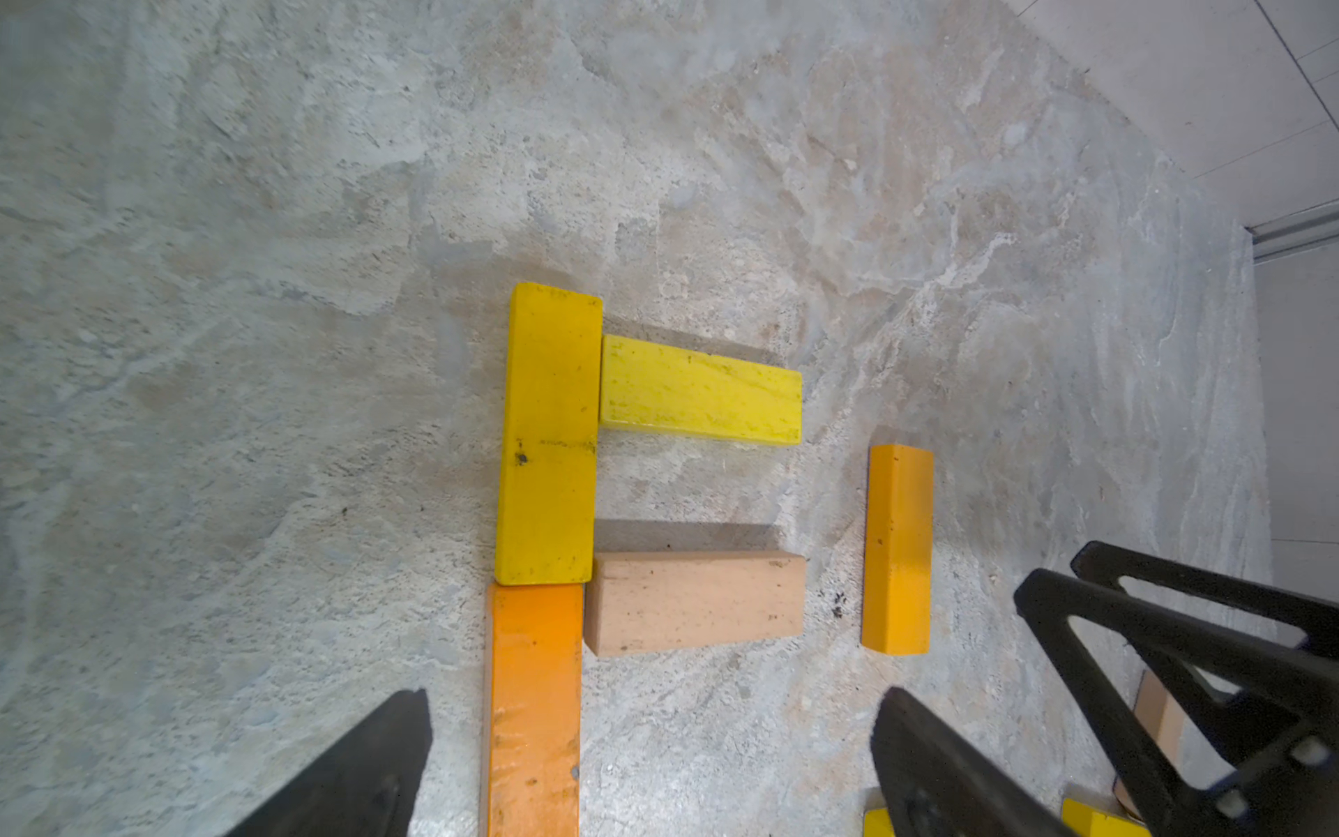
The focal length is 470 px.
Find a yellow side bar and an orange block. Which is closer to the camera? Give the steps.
Yellow side bar: at (667, 390), depth ≈ 16.6 cm
Orange block: at (532, 678), depth ≈ 14.3 cm
Depths: 14.3 < 16.6
Closer to the camera: orange block
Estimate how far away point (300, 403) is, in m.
0.132
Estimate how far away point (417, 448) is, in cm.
14.4
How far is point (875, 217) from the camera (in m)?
0.238
